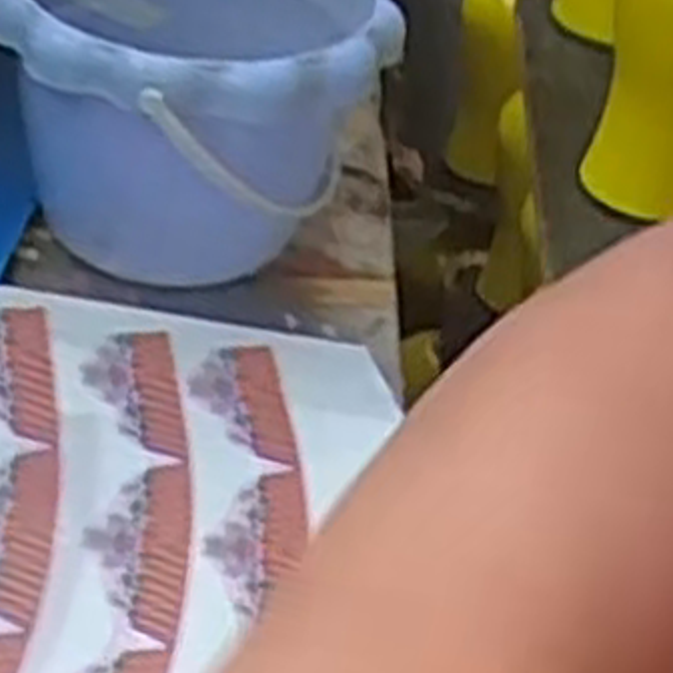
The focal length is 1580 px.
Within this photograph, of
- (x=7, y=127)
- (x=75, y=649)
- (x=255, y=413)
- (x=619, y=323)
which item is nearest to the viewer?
(x=619, y=323)

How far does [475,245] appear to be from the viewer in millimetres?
1287

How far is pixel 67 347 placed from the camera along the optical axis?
575 mm

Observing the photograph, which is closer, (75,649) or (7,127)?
(75,649)

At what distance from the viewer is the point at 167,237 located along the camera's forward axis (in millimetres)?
603

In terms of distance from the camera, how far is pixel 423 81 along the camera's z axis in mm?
1431

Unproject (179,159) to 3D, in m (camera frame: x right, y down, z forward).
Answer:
(-0.056, -0.063, 0.556)

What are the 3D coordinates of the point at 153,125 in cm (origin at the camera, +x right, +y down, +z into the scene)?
(-6.3, -7.3, 54.1)

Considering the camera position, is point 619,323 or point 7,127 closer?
point 619,323

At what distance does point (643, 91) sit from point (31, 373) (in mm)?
390

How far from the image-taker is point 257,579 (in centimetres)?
51.1

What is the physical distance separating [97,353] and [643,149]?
37.9cm

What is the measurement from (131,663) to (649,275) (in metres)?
0.212

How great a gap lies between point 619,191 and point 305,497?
1.276 feet

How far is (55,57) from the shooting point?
1.793ft

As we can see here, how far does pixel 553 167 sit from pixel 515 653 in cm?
66.4

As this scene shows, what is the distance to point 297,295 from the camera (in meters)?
0.645

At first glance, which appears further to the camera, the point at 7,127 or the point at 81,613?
the point at 7,127

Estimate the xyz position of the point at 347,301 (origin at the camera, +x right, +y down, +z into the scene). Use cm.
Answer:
(0.4, -1.4, 65.0)

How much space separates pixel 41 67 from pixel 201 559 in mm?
182

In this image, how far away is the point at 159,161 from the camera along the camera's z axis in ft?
1.836

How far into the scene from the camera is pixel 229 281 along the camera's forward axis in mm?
641

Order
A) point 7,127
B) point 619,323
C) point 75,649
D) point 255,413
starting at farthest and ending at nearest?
1. point 7,127
2. point 255,413
3. point 75,649
4. point 619,323
